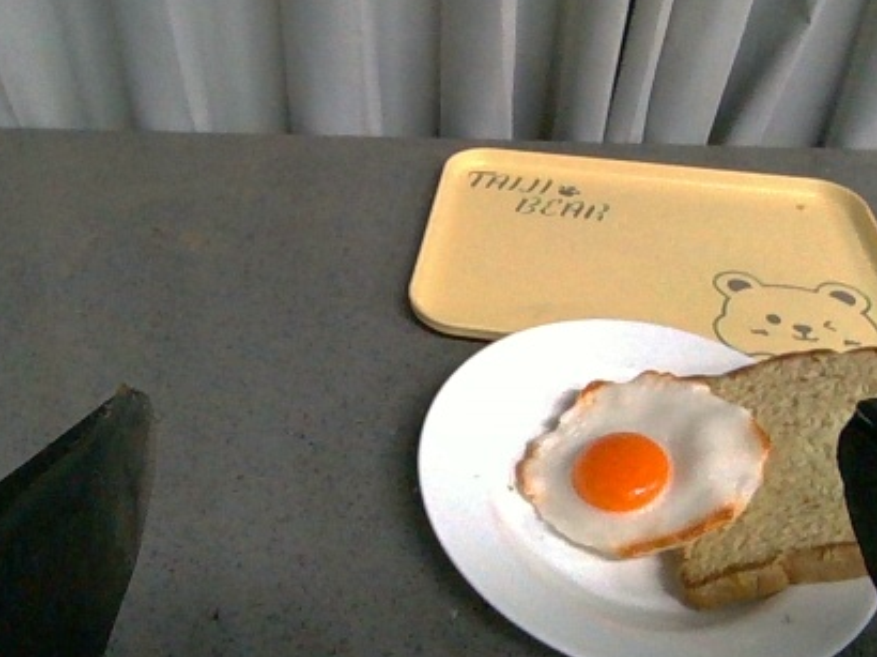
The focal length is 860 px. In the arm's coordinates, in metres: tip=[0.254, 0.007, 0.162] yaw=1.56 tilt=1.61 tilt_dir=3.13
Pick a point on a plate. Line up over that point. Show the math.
Plate: at (480, 518)
Spot straight below the gripper: below the picture
Offset right in the picture ≈ 0.028 m
Offset up in the picture ≈ 0.192 m
Picture right, in the arm's axes = (cos(yaw), sin(yaw)) = (cos(1.56), sin(1.56)) = (0.011, 1.000)
Picture up, in the arm's axes = (-sin(yaw), cos(yaw)) = (-1.000, 0.011)
Move = offset right * picture right + offset up * picture up = 0.028 * (0.011, 1.000) + 0.192 * (-1.000, 0.011) = (-0.192, 0.030) m
Goal = tip + move = (0.254, 0.007) + (-0.192, 0.030) = (0.062, 0.037) m
Length of the move = sqrt((-0.192)^2 + 0.030^2) = 0.194 m
Lined up before the move (within 0.02 m)? 0.194 >= 0.02, so no
